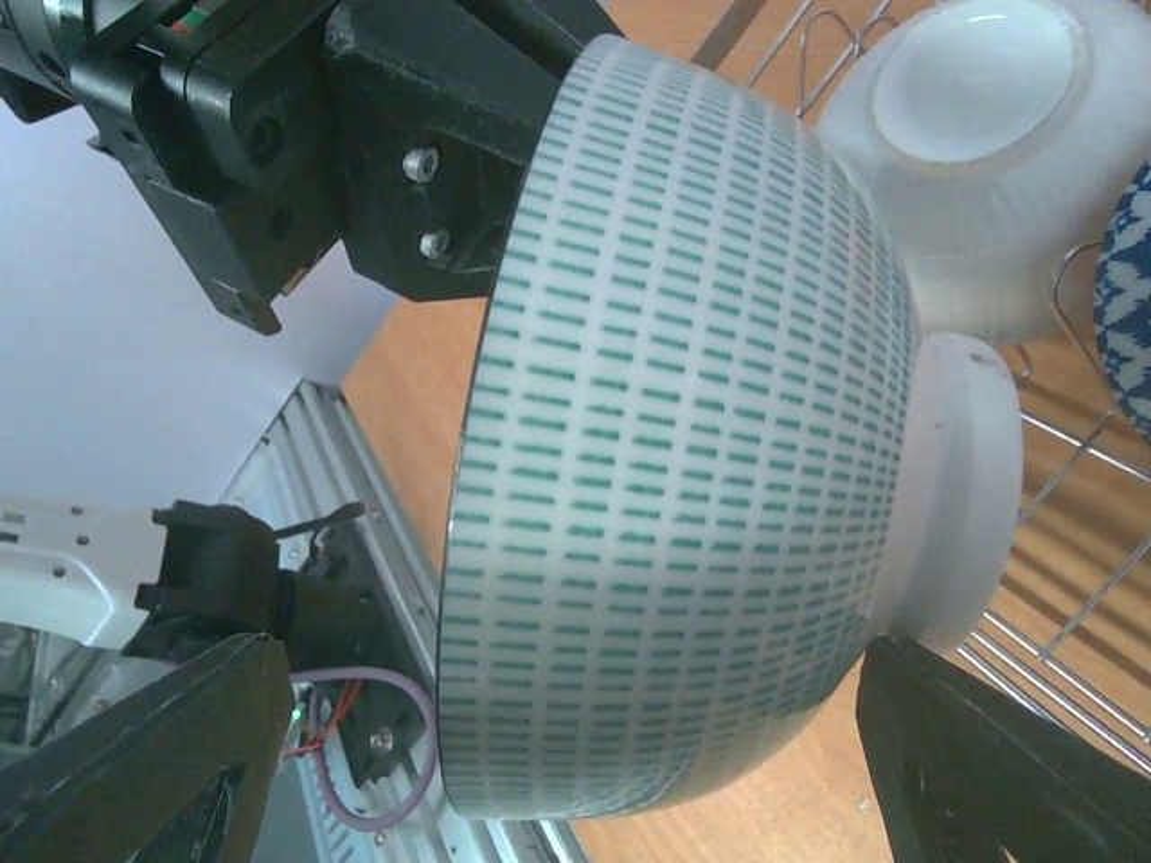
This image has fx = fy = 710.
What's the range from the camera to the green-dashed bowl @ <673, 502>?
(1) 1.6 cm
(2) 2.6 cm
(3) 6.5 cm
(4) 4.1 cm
3
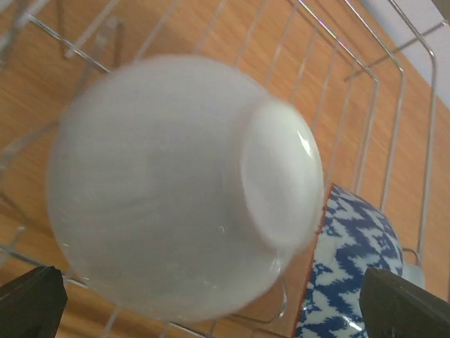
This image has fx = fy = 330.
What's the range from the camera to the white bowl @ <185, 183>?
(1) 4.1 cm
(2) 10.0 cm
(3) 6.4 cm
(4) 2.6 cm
2
